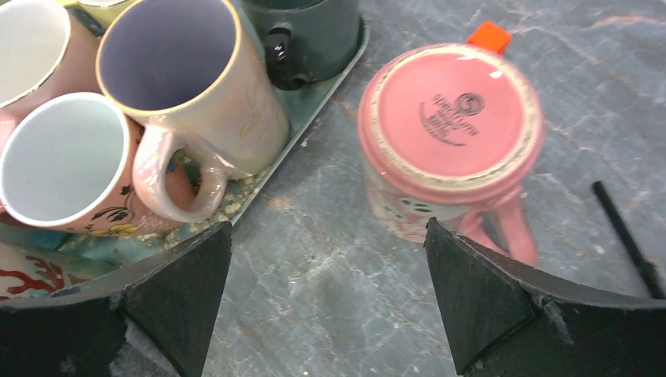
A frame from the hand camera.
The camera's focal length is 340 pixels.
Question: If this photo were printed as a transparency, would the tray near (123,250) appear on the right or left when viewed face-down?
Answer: Right

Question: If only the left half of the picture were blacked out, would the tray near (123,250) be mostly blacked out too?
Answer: Yes

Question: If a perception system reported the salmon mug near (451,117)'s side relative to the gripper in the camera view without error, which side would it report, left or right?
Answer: Right

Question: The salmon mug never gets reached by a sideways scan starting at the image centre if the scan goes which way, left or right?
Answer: Left

